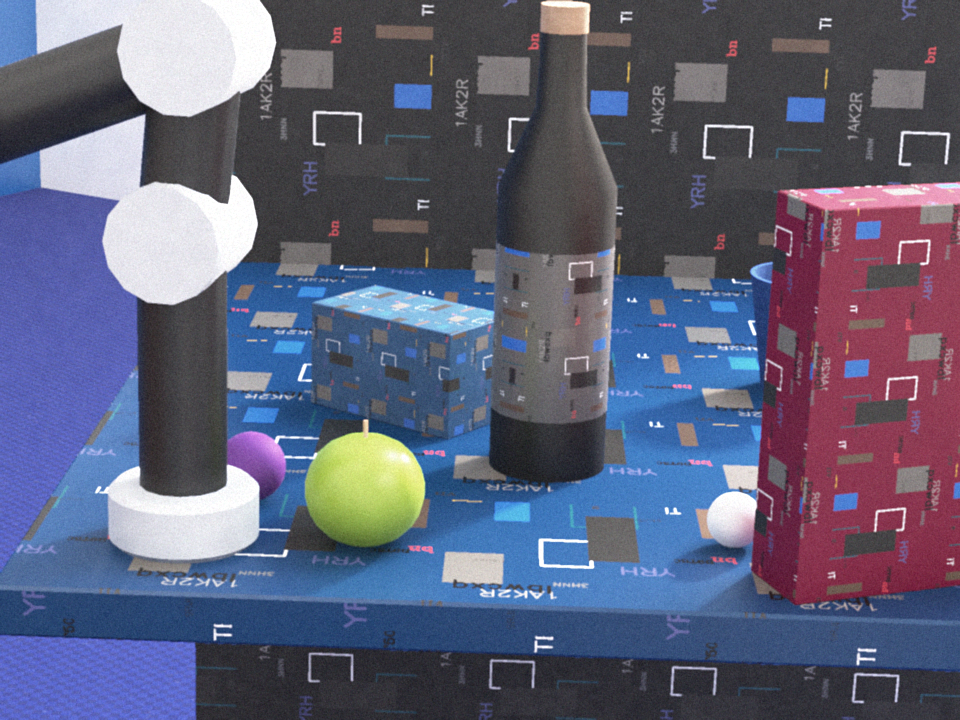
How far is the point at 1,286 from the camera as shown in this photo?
4.643 m

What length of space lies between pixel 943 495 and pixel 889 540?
4.0 cm

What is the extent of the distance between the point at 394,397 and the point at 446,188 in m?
0.474

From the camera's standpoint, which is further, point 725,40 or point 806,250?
point 725,40

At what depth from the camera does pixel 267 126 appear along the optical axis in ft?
6.138

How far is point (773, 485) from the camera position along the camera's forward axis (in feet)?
3.850

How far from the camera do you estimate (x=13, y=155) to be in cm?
116.7

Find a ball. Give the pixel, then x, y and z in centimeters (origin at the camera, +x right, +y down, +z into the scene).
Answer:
(732, 519), at (14.8, 9.3, 122.6)

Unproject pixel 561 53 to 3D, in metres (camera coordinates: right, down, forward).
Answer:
(0.050, -0.189, 1.294)

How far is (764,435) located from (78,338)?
3.226m

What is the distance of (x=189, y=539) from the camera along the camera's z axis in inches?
46.65

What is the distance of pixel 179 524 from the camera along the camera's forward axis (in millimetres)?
1182

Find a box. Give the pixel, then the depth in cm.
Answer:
(403, 360), 143.4 cm

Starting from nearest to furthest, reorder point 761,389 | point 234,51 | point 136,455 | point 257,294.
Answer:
point 234,51
point 136,455
point 761,389
point 257,294

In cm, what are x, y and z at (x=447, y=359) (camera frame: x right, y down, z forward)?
(-2.2, 0.0, 140.9)

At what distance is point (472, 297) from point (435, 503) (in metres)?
0.523

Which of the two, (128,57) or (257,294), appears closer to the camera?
(128,57)

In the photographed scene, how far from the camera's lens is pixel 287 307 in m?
1.753

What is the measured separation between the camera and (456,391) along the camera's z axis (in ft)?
4.662
